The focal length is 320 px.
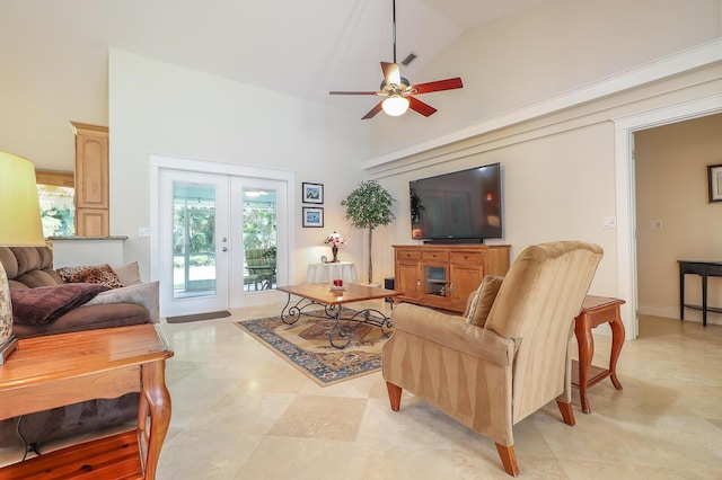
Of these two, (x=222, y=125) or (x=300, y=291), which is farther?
(x=222, y=125)

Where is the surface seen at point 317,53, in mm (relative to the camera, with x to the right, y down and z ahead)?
(-606, -2604, 4500)

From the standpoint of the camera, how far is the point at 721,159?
3.63m

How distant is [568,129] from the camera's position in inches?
138

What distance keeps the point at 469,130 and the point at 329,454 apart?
401cm

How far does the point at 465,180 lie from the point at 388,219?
5.25ft

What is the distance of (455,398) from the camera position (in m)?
1.50

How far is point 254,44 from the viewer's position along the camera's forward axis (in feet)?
13.8

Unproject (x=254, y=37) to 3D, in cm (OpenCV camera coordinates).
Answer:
(-136, -258, 411)

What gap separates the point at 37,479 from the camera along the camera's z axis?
1027mm

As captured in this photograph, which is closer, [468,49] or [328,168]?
[468,49]

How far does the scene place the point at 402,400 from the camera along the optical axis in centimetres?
201

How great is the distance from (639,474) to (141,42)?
5.75 meters

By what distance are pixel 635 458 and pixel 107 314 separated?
8.41 feet

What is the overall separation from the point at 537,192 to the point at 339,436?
135 inches

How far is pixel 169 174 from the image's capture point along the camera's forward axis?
173 inches

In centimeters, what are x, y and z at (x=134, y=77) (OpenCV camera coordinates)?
(-287, -207, 409)

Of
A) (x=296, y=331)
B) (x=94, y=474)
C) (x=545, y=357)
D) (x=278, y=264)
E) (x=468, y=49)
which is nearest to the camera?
(x=94, y=474)

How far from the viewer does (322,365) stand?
2.52 m

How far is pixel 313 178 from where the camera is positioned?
5570mm

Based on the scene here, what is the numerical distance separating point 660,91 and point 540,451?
325cm

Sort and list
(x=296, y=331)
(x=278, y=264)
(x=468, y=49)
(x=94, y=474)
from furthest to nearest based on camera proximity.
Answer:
1. (x=278, y=264)
2. (x=468, y=49)
3. (x=296, y=331)
4. (x=94, y=474)

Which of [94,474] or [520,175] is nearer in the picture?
[94,474]
